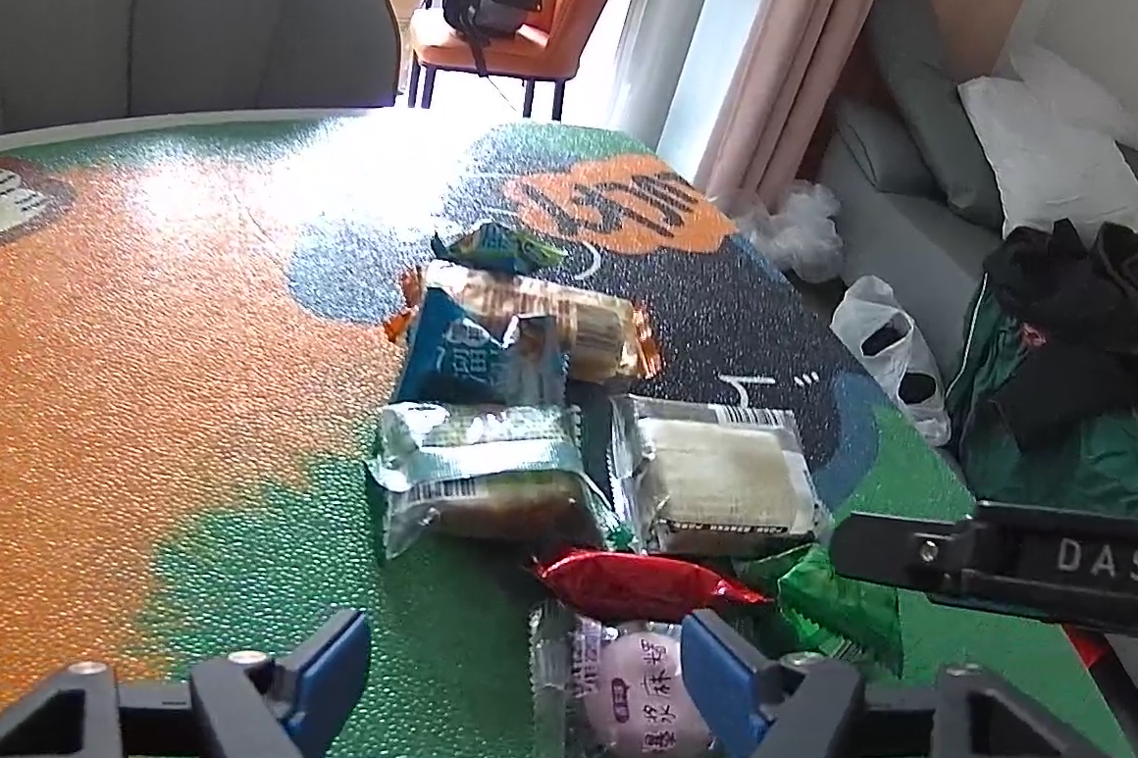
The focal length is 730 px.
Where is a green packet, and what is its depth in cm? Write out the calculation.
Position in the image: (500, 474)
Opposite edges: (377, 481), (584, 470)
Size in the image = √((584 − 377)² + (481 − 470)²) = 207 px
True size ≈ 6.2 cm
Depth = focal length × true size ÷ size in the image = 730 × 6.2 ÷ 207 = 21.9 cm
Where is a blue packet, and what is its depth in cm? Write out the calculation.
Position in the image: (457, 364)
Opposite edges: (407, 345), (562, 350)
Size in the image = √((562 − 407)² + (350 − 345)²) = 155 px
True size ≈ 5.5 cm
Depth = focal length × true size ÷ size in the image = 730 × 5.5 ÷ 155 = 25.9 cm
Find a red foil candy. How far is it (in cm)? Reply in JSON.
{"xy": [598, 584], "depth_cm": 19.3}
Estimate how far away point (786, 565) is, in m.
0.224
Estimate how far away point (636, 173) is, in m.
0.460
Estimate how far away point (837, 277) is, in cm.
173.4
